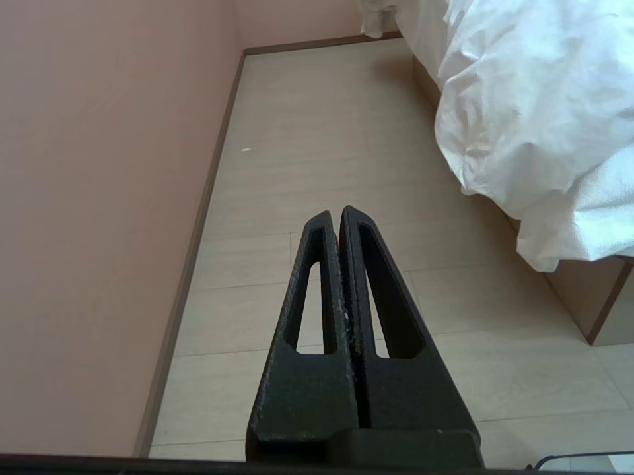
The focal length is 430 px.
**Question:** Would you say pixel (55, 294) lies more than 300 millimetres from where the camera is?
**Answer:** Yes

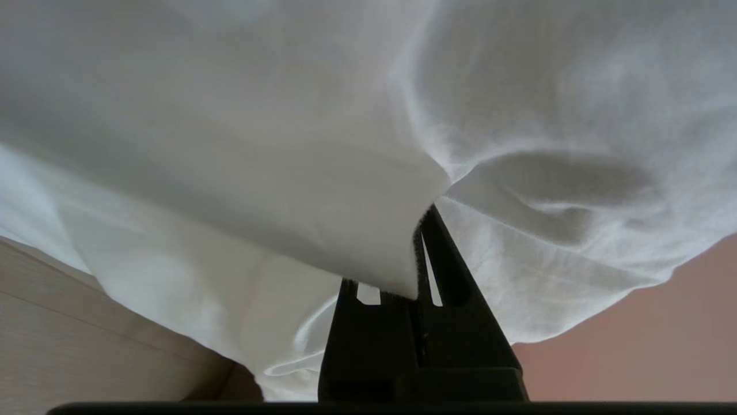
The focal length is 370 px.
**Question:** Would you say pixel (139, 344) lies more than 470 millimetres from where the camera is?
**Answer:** Yes

